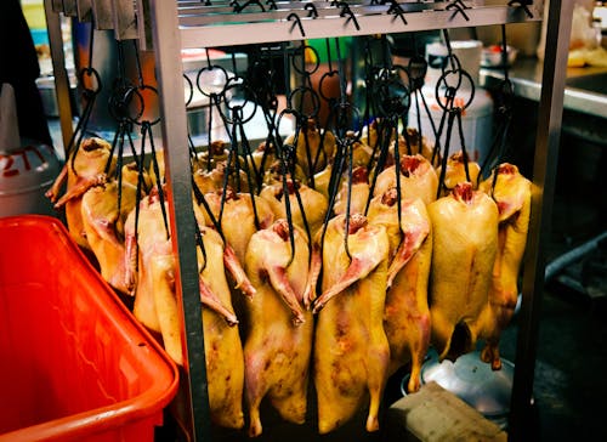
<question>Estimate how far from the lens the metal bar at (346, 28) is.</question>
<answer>It's 164.0 centimeters away.</answer>
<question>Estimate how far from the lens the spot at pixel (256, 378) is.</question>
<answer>It's 179.5 centimeters away.</answer>
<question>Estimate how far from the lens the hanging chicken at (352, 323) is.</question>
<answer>It's 181.0 centimeters away.</answer>
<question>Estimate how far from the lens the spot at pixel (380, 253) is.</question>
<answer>It's 176.2 centimeters away.</answer>
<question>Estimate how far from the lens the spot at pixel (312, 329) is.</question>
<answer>It's 184.8 centimeters away.</answer>
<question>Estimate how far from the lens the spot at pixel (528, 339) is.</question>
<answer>It's 203.2 centimeters away.</answer>
